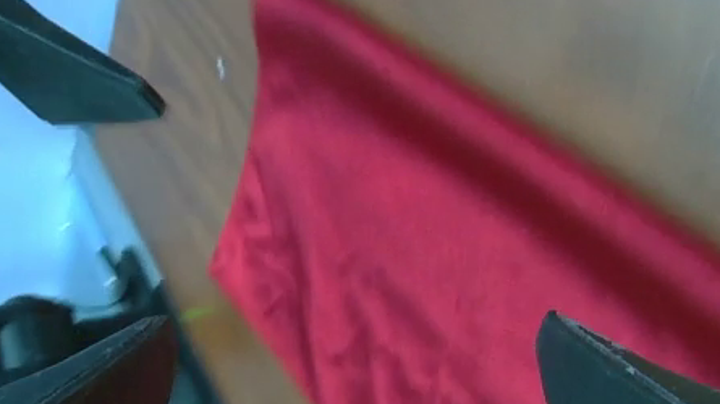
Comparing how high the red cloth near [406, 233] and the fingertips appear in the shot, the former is higher.
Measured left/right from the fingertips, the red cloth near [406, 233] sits 2.5 centimetres to the right.
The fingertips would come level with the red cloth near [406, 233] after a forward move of 13.4 centimetres.
